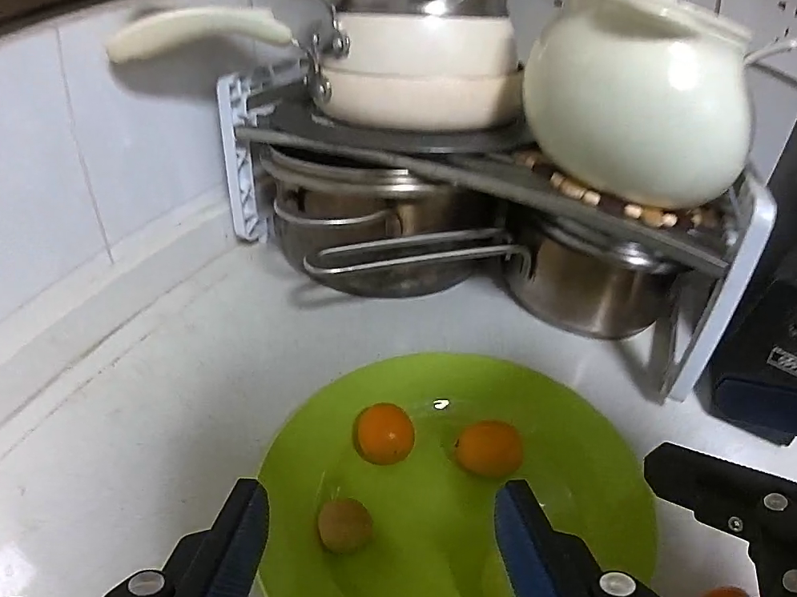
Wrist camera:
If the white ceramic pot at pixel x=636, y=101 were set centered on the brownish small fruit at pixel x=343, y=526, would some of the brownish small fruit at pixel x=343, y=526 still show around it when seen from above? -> no
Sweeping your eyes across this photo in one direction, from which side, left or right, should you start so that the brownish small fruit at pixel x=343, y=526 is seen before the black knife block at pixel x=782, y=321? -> left
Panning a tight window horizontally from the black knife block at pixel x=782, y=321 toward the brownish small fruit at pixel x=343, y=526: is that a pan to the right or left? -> left
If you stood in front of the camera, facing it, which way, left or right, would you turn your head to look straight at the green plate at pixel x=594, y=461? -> left
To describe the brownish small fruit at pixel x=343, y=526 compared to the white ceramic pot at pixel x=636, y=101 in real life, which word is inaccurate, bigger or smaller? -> bigger
